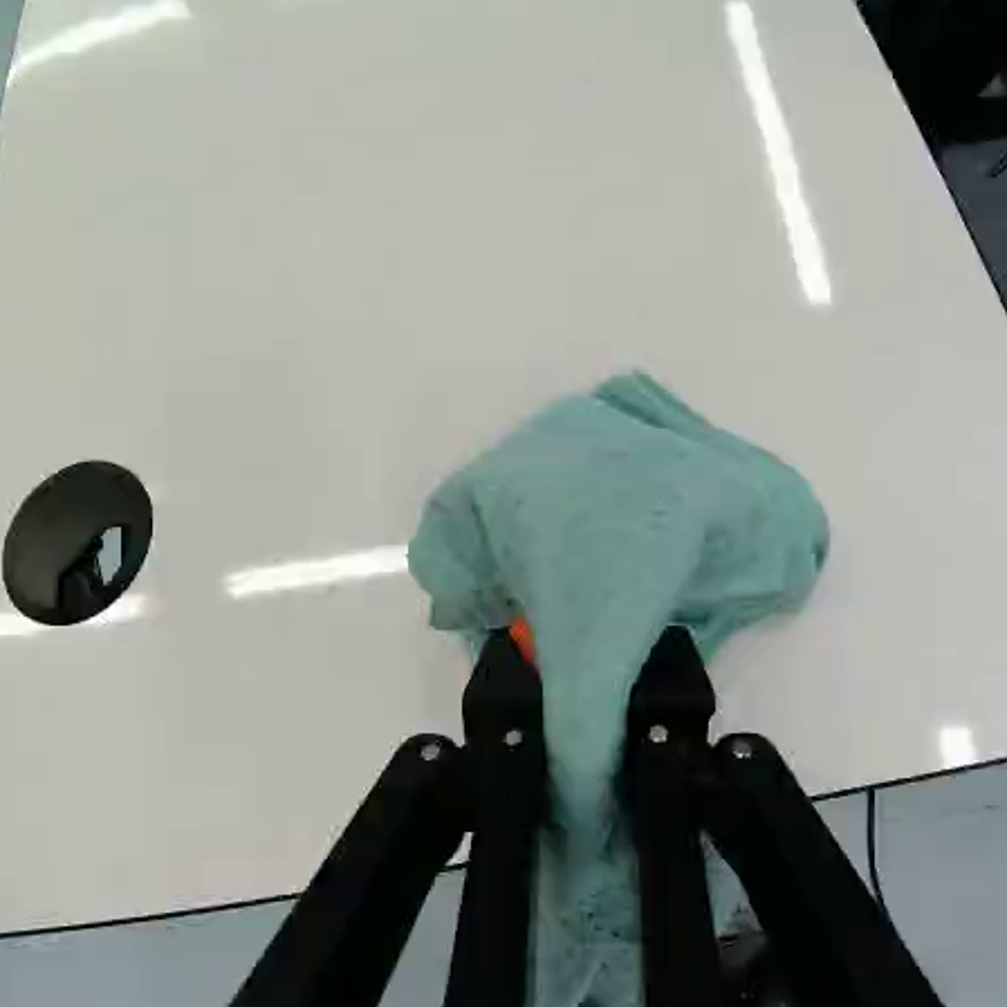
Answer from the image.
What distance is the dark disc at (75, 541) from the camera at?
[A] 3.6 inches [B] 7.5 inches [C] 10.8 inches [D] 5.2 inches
[C]
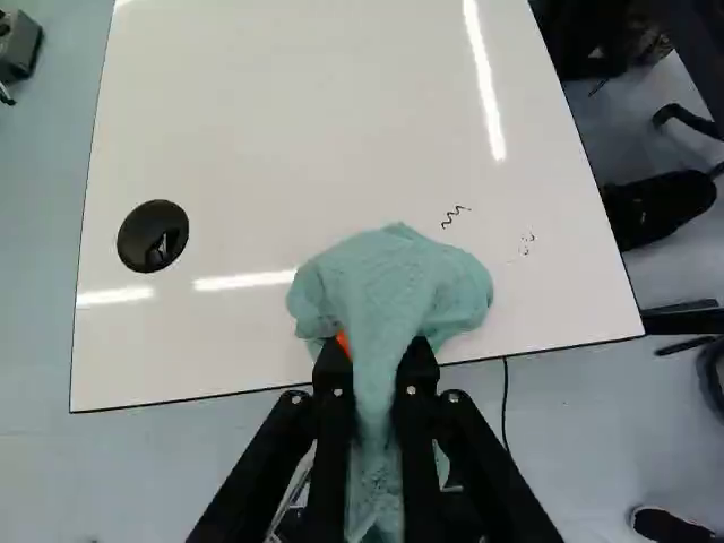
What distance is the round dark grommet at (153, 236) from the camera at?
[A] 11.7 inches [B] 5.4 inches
[A]
